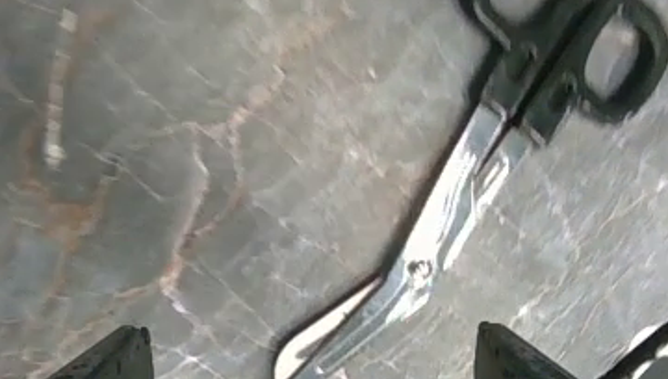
From the viewpoint, pixel (602, 34) is farther than pixel (78, 300) by approximately 33 mm.
Comparing pixel (19, 110) with pixel (590, 13), the object at greater depth is pixel (590, 13).
Measured in 3D, the distance from pixel (590, 13) to pixel (368, 329) is 100 mm.
The scene depth at pixel (368, 329) is 212 mm.
Measured from the camera, pixel (457, 130) is 209 mm away.
A straight line from pixel (602, 34) to pixel (650, 227) would be 60 mm long.
